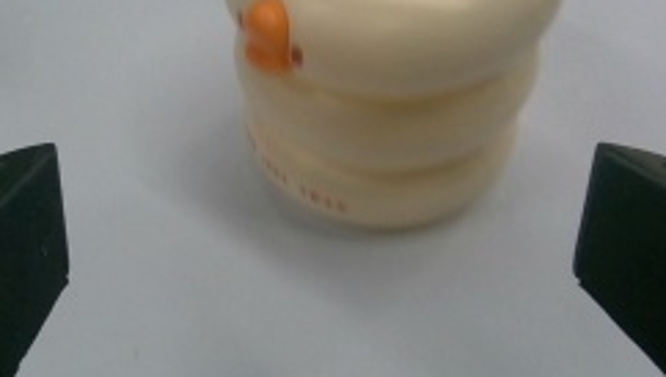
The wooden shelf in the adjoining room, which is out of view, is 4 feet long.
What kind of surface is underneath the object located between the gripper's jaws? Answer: A plain, pale grey surface
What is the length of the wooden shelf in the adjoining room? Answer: 4 feet
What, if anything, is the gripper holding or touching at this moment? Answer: Nothing
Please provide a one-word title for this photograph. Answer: Cream
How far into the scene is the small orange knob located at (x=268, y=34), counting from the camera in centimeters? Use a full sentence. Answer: Along the camera's viewing axis, the small orange knob located at (x=268, y=34) is 15.9 centimetres out.
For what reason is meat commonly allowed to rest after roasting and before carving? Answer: Resting allows the meat to retain more of its juices when it is carved.
